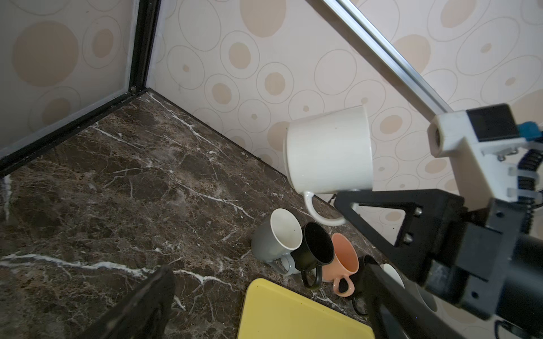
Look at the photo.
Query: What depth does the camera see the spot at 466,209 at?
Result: ~0.135 m.
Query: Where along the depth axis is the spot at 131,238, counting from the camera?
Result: ~0.313 m.
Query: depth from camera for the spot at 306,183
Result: ~0.188 m.
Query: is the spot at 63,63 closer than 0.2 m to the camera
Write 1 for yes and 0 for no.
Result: 0
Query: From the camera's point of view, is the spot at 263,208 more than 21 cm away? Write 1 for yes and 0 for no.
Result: 1
